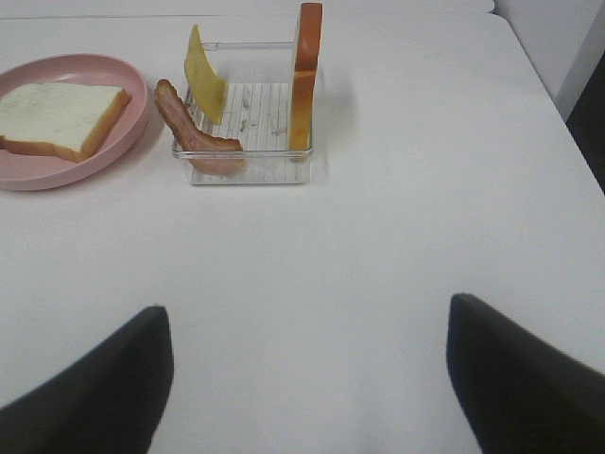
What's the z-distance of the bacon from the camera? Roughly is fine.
Approximately 451 mm.

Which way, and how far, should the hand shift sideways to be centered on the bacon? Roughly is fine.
Left 98 mm.

